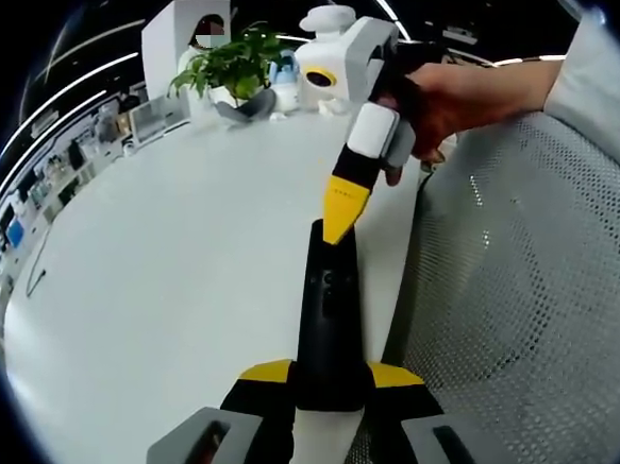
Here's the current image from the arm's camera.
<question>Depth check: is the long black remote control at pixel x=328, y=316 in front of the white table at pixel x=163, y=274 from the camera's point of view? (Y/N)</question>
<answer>Y.</answer>
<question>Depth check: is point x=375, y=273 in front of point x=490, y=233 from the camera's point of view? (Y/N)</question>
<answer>N.</answer>
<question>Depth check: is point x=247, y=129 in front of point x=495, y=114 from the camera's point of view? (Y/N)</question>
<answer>N.</answer>
